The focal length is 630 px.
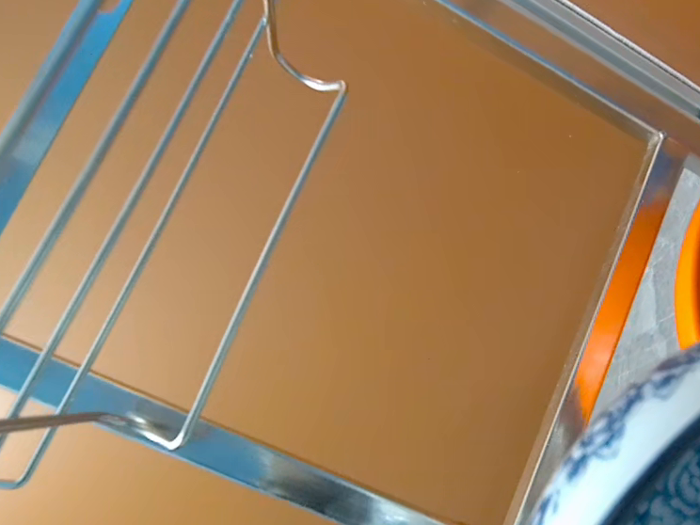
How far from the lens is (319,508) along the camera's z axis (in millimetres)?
194

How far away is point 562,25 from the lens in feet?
1.909

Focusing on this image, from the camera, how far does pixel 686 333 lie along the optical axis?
0.508 feet

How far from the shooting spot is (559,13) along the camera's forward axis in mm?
580

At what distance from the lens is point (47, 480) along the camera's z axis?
0.640 metres

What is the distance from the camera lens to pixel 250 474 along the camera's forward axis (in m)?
0.195

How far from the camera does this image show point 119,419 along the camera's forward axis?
0.606 feet
